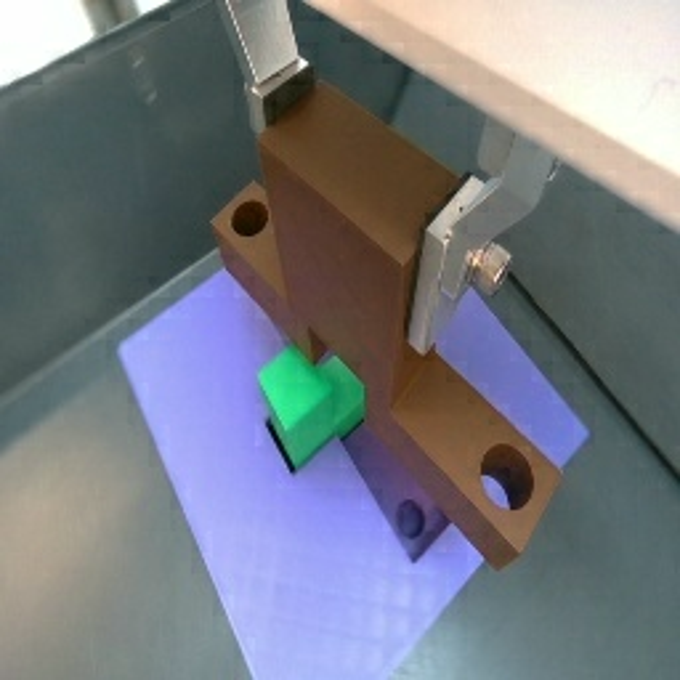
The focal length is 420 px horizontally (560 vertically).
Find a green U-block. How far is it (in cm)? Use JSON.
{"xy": [309, 405], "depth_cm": 21.9}
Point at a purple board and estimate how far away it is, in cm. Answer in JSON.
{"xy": [309, 572], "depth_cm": 23.9}
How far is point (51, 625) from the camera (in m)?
0.28
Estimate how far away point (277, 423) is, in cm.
23.2
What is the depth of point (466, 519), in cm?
16.7
